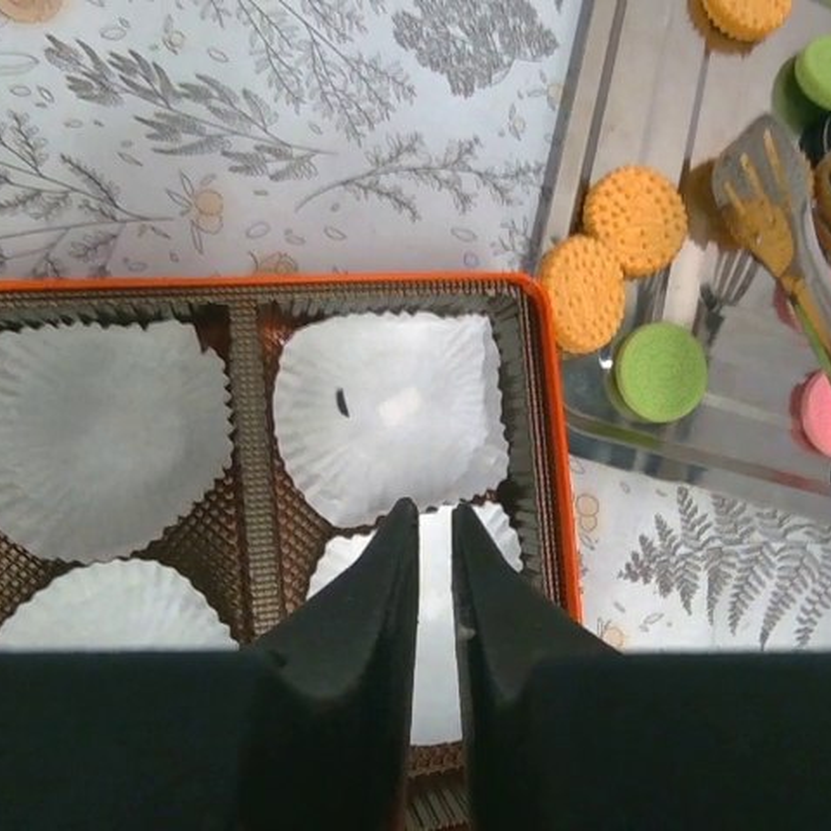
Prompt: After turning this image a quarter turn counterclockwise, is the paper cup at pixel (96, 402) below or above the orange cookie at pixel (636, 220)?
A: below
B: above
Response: A

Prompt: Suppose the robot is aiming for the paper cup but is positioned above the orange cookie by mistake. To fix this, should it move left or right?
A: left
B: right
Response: A

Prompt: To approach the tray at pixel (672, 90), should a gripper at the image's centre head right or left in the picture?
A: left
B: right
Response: B

